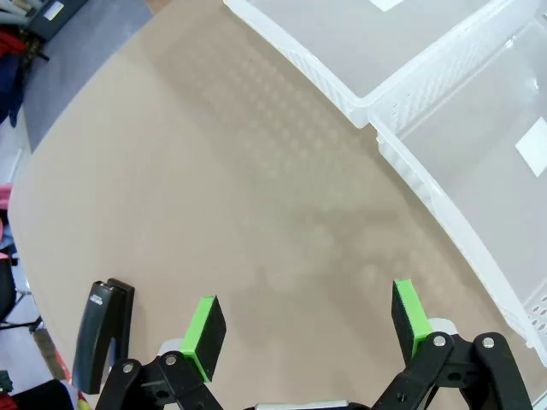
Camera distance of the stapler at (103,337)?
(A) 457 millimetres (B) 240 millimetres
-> (B)
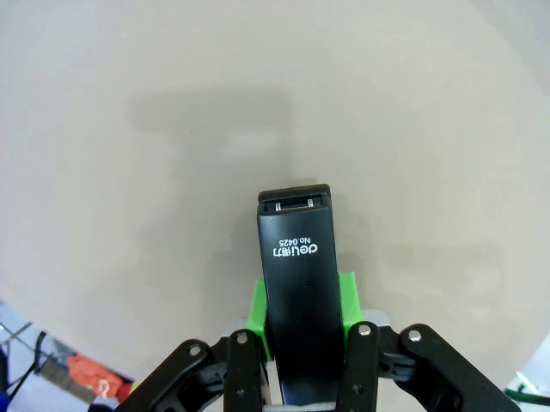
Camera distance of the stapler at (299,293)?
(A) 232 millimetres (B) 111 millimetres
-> (B)
